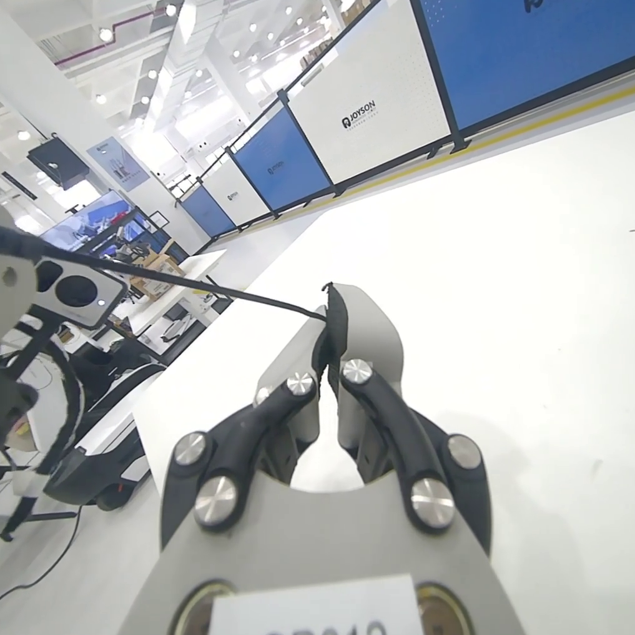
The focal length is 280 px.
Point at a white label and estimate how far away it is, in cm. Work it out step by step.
Position in the image: (372, 615)
Endpoints: (211, 614), (418, 614)
Apparent size = 418 - 211 = 207 px
Actual size ≈ 3.1 cm
Distance = focal length · actual size / apparent size = 280 · 3.1 / 207 = 4.2 cm
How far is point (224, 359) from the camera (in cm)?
41.6
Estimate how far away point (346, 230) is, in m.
0.518
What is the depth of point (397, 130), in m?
2.267
